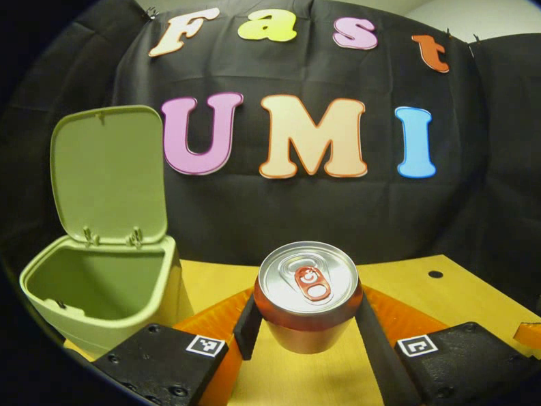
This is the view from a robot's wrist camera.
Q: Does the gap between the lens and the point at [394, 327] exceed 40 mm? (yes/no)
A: Yes
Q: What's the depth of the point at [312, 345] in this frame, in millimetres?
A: That's 118 mm.
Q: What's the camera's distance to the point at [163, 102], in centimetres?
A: 62.3 cm.
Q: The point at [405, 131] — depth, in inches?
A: The depth is 22.6 in.
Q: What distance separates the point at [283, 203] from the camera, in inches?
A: I'd say 26.0 in.
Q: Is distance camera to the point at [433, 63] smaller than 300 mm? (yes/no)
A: No
